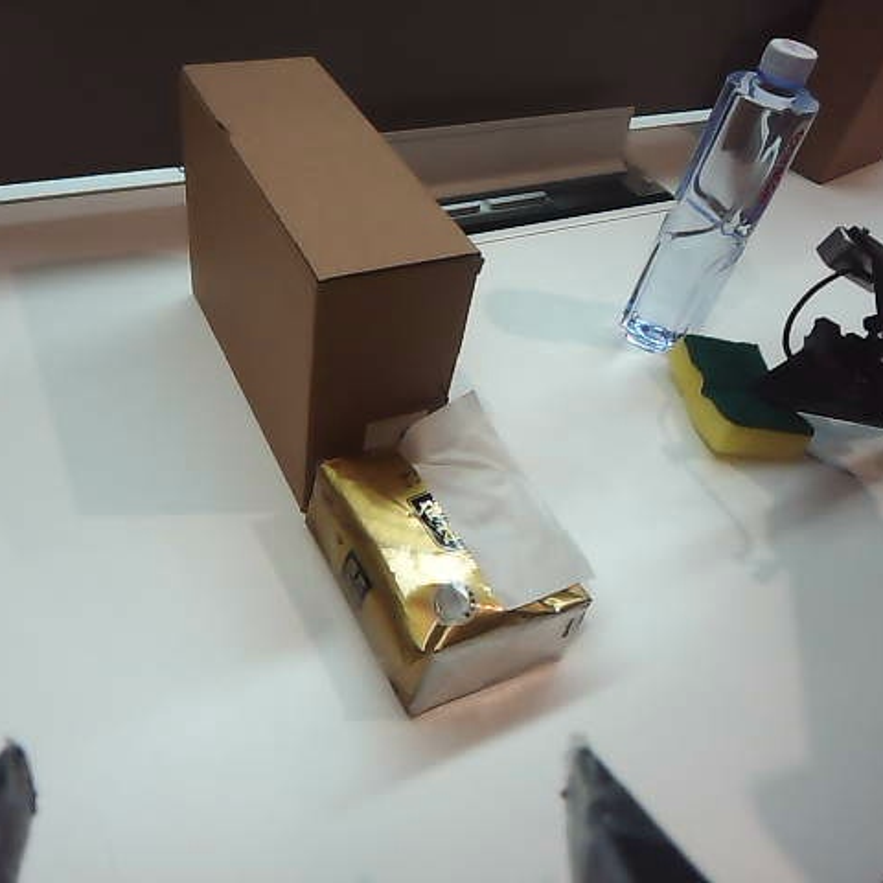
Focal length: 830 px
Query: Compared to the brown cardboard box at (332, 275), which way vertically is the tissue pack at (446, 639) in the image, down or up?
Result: down
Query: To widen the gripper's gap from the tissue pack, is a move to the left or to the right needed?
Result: left
